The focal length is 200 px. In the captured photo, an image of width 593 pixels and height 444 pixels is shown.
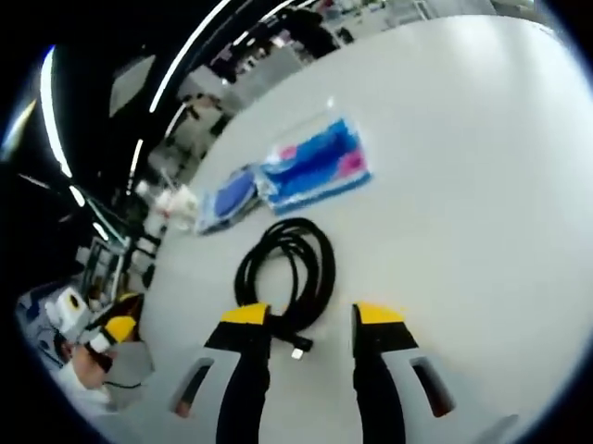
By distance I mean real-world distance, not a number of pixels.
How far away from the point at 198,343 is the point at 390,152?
33.8 cm

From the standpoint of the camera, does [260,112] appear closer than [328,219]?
No

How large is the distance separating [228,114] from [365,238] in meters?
3.21

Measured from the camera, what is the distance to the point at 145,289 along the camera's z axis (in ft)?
1.75

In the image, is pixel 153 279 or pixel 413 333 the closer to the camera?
pixel 413 333

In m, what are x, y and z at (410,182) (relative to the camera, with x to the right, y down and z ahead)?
(0.087, -0.029, 0.147)

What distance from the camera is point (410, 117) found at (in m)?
0.18

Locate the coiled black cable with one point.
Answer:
(287, 264)

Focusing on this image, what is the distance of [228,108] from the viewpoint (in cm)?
251.6

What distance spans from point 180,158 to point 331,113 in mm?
4656

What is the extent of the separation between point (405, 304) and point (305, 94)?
49.1 cm

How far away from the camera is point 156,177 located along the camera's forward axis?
349.0 centimetres

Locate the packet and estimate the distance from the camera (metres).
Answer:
[314, 166], 0.215 metres

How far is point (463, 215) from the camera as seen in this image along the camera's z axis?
10.6 cm

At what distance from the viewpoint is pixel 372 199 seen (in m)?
0.16

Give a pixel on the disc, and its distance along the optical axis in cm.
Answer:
[233, 193], 32.4 cm

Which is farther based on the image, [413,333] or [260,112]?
[260,112]

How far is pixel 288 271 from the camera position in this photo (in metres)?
0.18

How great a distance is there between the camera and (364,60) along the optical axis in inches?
13.92

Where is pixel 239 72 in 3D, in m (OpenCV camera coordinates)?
(-1.183, -2.575, 2.652)
